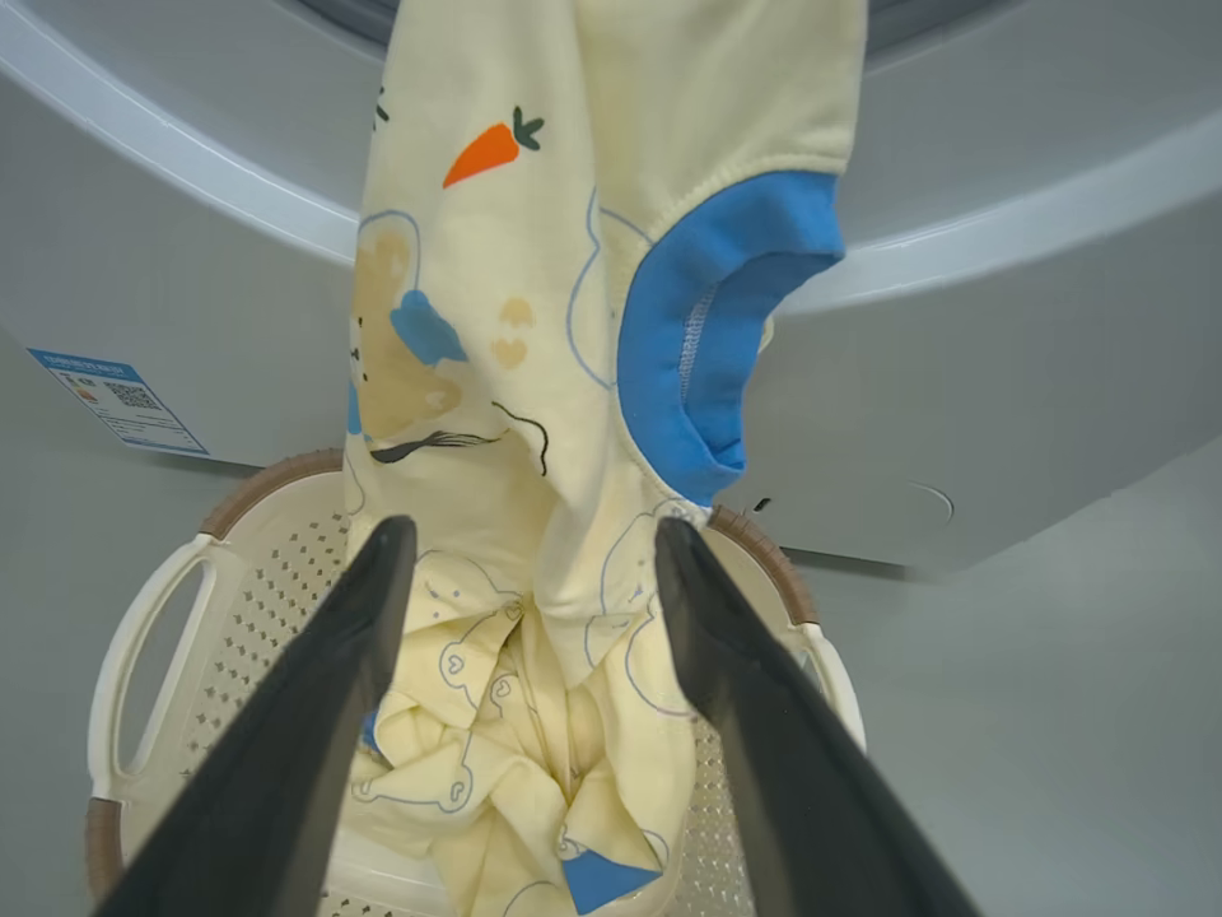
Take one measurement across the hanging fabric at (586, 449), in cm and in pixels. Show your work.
True size ≈ 16.8 cm
Endpoints: (348, 425), (743, 466)
Size in pixels = √((743 − 348)² + (466 − 425)²) = 397 px
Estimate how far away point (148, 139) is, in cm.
21.5
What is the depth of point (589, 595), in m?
0.28
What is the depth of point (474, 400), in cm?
22.6
